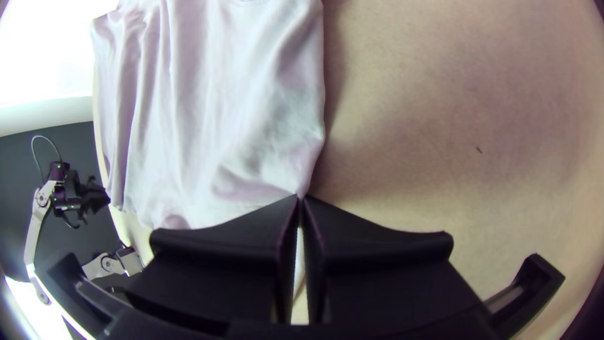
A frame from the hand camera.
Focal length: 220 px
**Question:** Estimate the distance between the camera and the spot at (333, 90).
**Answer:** The spot at (333, 90) sits about 10.1 cm away.

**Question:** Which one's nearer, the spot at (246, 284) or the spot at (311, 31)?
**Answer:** It looks like the spot at (246, 284) is nearer.

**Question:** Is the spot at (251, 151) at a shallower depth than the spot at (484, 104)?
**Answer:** no

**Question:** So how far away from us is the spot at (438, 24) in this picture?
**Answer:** 7.2 cm, roughly.

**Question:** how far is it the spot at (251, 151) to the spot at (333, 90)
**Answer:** That's roughly 5.4 cm.

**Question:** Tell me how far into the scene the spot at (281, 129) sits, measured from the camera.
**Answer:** Roughly 10.8 cm.

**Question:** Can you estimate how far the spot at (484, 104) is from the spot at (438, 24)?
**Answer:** The distance is about 4.1 cm.

